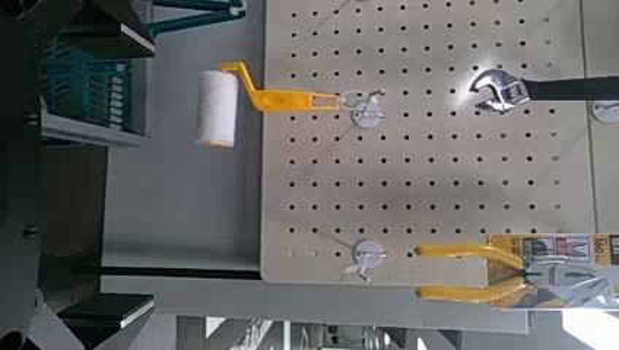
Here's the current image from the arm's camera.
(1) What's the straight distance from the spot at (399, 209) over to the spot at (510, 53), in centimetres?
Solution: I'd say 24.0 centimetres.
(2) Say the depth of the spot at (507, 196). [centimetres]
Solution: About 37.6 centimetres.
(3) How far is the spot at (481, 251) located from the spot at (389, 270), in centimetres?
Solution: approx 12.0 centimetres
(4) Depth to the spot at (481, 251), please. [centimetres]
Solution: The spot at (481, 251) sits about 29.1 centimetres away.
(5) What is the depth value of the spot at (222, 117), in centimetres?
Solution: Approximately 34.0 centimetres.
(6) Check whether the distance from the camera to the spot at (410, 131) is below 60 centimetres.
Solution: yes
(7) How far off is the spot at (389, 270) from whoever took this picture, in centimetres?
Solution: About 38.3 centimetres from the camera.
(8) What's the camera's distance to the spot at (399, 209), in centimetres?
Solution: 38.8 centimetres from the camera.
